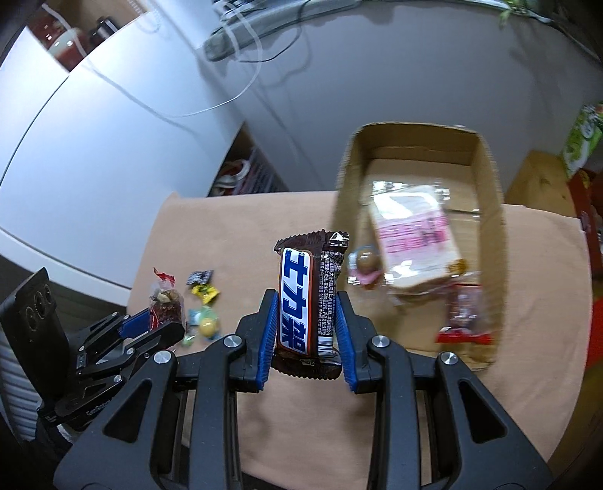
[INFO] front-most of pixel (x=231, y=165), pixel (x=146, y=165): Pixel (x=146, y=165).
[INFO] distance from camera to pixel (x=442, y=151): 0.244 m.
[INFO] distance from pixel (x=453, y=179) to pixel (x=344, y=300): 0.248 m.
